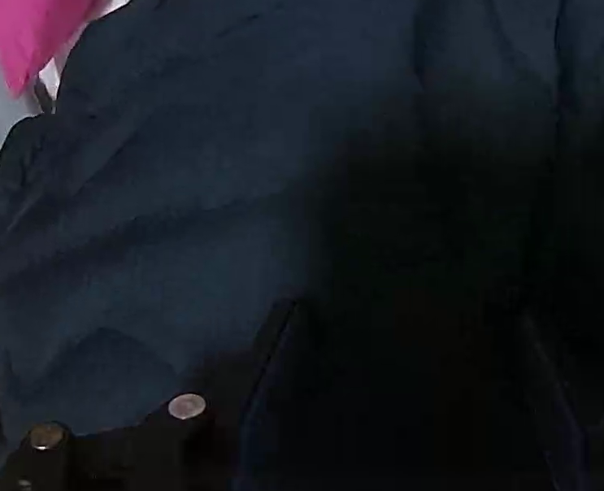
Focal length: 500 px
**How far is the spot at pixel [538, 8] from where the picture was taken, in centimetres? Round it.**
12 centimetres

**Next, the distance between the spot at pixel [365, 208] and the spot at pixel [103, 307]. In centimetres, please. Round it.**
10 centimetres

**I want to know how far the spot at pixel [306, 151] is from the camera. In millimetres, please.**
150 millimetres

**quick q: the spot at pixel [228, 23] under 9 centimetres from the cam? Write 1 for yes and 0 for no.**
0

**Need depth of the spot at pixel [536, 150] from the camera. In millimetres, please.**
113 millimetres

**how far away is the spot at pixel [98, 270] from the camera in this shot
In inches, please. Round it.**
7 inches

